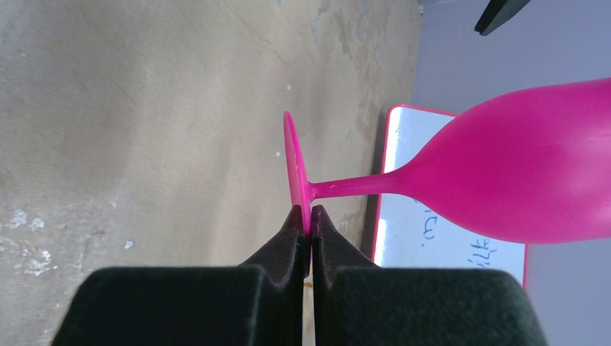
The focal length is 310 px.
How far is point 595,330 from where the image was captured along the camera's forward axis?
0.524m

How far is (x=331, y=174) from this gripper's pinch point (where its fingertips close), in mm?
284

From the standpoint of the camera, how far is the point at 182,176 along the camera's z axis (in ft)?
0.753

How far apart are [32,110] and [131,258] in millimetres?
101

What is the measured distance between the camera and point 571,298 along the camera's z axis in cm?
54.8

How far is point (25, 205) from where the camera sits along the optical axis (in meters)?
0.153

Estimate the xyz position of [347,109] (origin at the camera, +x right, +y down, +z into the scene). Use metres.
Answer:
(0.053, -0.101, 0.457)

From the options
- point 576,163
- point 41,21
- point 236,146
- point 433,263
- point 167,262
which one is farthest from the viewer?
point 433,263

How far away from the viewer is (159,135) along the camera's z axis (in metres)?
0.211

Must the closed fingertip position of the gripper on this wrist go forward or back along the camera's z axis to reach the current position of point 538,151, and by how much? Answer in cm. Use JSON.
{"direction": "back", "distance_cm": 2.9}

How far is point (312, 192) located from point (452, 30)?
791 millimetres

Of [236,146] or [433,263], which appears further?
[433,263]

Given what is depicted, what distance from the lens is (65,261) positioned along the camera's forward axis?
170 millimetres

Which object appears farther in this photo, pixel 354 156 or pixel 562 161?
pixel 354 156

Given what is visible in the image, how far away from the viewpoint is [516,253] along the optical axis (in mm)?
571

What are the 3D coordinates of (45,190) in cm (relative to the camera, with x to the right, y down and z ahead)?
(-13.7, 0.6, 15.9)

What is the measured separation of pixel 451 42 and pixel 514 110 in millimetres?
732

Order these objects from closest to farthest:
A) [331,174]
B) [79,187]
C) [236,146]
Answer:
[79,187] < [236,146] < [331,174]

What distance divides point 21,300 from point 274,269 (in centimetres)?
16.4

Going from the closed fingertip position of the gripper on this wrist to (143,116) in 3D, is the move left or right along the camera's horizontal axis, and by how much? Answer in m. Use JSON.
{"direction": "left", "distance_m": 0.106}

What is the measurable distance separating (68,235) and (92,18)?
12.0 centimetres

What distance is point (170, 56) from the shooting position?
0.211 m

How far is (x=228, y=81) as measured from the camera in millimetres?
258

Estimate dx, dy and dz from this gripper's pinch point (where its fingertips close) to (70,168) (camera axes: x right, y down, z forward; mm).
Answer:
(-129, -20, 18)

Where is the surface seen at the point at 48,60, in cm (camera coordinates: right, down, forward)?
(-13.2, -5.9, 15.5)

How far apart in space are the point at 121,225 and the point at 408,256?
0.461 m

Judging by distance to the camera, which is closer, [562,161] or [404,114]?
[562,161]
